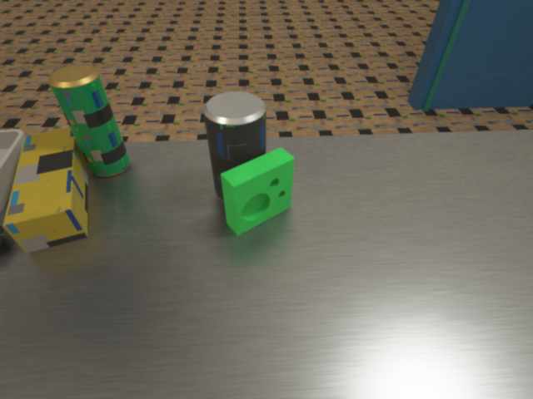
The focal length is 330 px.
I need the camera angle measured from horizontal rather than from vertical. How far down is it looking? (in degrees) 45°
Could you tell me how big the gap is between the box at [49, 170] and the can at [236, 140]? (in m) 0.15 metres
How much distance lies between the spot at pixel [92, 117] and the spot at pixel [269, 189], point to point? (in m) 0.23 metres
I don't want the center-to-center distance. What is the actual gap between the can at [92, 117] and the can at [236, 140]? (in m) 0.13 metres
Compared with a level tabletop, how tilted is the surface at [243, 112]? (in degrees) 1°
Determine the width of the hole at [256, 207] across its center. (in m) 0.04 metres
